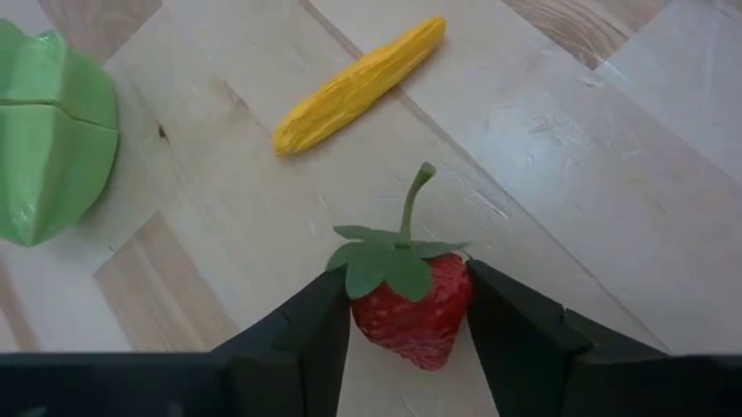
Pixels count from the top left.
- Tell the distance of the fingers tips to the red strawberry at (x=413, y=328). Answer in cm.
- around 2.0 cm
